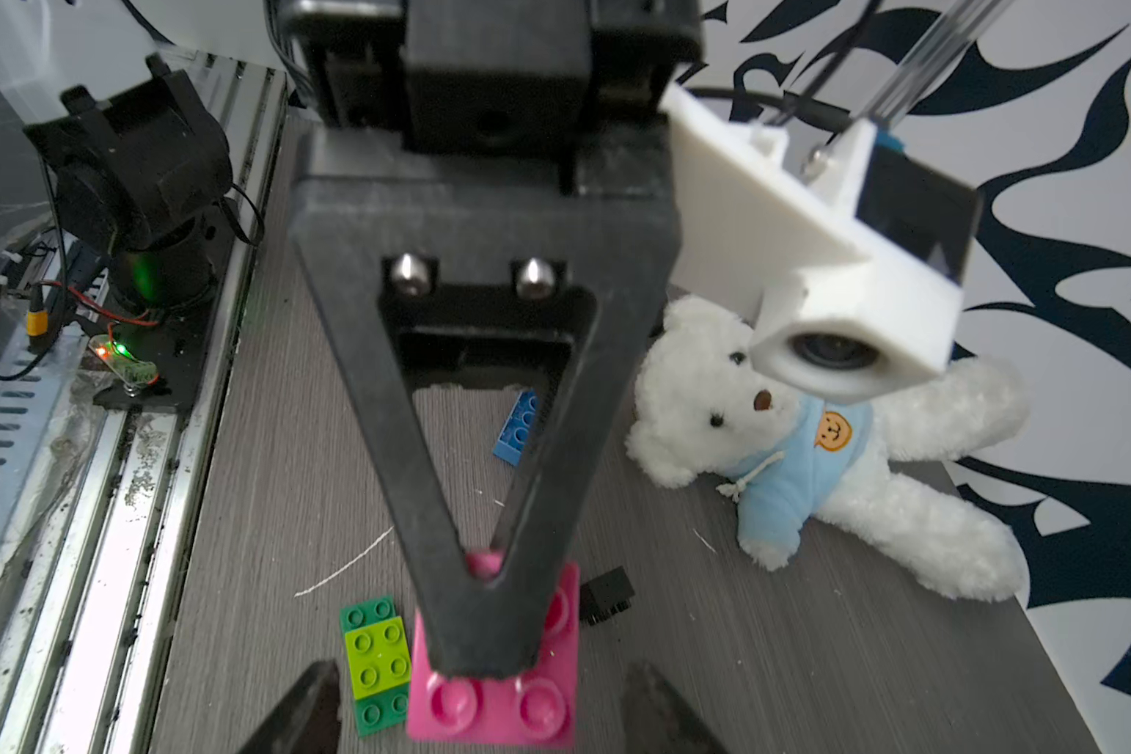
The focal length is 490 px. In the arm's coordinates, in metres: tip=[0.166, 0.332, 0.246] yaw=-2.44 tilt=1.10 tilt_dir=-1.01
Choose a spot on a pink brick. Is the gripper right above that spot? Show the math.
Pink brick: at (520, 711)
Spot straight below the gripper: (495, 683)
Gap right in the image ~ 0.005 m
Gap up in the image ~ -0.004 m
Image right, in the arm's axes = (cos(yaw), sin(yaw)) = (cos(-2.44), sin(-2.44)) = (-0.764, -0.645)
Image up, in the arm's axes = (-sin(yaw), cos(yaw)) = (0.645, -0.764)
Move = gap right * image right + gap up * image up = 0.005 * (-0.764, -0.645) + (-0.004) * (0.645, -0.764) = (-0.006, 0.000) m
Goal = tip + move = (0.166, 0.332) + (-0.006, 0.000) = (0.160, 0.332) m
Distance to move = sqrt((-0.006)**2 + 0.000**2) = 0.006 m
Lined up (within 0.02 m)? 0.006 < 0.02, so yes
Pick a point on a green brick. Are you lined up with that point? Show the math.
Green brick: at (364, 613)
Spot straight below the gripper: (495, 683)
Gap right in the image ~ -0.021 m
Gap up in the image ~ 0.061 m
Image right, in the arm's axes = (cos(yaw), sin(yaw)) = (cos(-2.44), sin(-2.44)) = (-0.764, -0.645)
Image up, in the arm's axes = (-sin(yaw), cos(yaw)) = (0.645, -0.764)
Move = gap right * image right + gap up * image up = -0.021 * (-0.764, -0.645) + 0.061 * (0.645, -0.764) = (0.055, -0.033) m
Goal = tip + move = (0.166, 0.332) + (0.055, -0.033) = (0.221, 0.299) m
Distance to move = sqrt(0.055**2 + (-0.033)**2) = 0.064 m
Lined up (within 0.02 m)? 0.064 >= 0.02, so no
